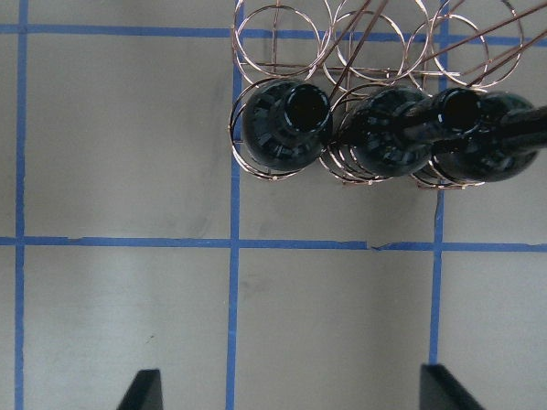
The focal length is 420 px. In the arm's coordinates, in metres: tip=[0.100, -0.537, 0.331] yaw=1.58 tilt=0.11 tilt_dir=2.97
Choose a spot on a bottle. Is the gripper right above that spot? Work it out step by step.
Bottle: at (287, 114)
Where the gripper would land: (262, 274)
Offset right in the image: about 0.008 m
Offset up in the image: about 0.118 m
Image right, in the arm's axes = (cos(yaw), sin(yaw)) = (cos(1.58), sin(1.58)) = (-0.009, 1.000)
Image up, in the arm's axes = (-sin(yaw), cos(yaw)) = (-1.000, -0.009)
Move = offset right * image right + offset up * image up = 0.008 * (-0.009, 1.000) + 0.118 * (-1.000, -0.009) = (-0.118, 0.007) m
Target = tip + move = (0.100, -0.537) + (-0.118, 0.007) = (-0.018, -0.530) m
Length of the move = sqrt((-0.118)^2 + 0.007^2) = 0.118 m
Lined up (within 0.02 m)? 0.118 >= 0.02, so no
